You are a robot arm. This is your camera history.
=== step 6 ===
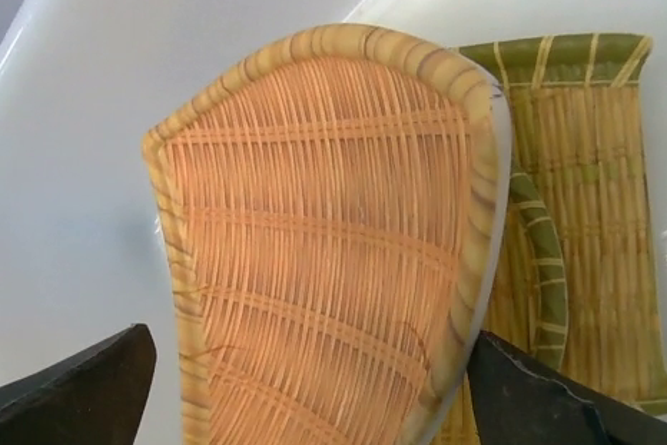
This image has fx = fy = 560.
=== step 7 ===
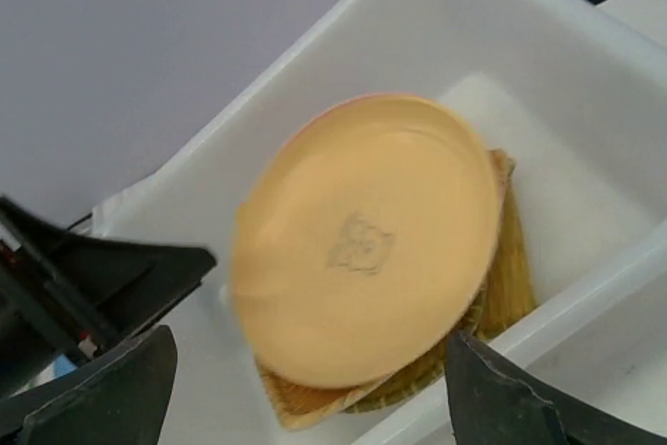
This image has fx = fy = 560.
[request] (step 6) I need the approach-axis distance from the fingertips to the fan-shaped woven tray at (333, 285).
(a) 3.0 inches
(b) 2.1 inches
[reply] b
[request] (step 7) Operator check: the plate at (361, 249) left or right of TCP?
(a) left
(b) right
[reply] b
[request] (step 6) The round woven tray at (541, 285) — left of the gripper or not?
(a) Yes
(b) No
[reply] b
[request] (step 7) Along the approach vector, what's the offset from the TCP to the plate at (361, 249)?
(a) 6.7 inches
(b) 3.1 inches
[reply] a
